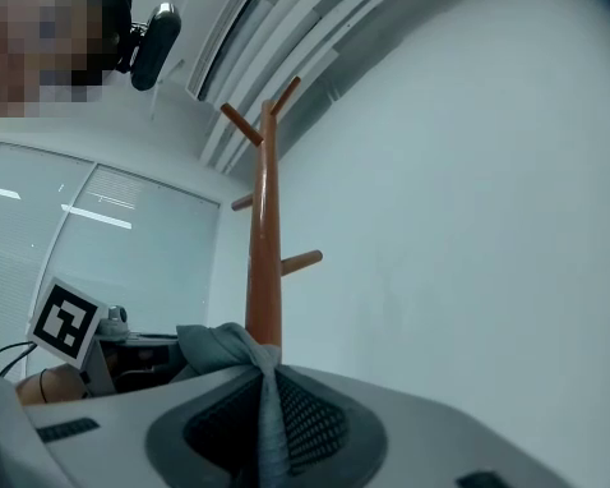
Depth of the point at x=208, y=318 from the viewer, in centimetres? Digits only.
106.1
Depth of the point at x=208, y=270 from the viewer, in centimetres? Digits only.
119.2
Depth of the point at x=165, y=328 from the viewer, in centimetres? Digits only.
88.6
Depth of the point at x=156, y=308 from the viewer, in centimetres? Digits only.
89.4
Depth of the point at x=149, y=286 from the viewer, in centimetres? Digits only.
91.2
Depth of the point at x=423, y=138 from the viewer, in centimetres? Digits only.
64.1
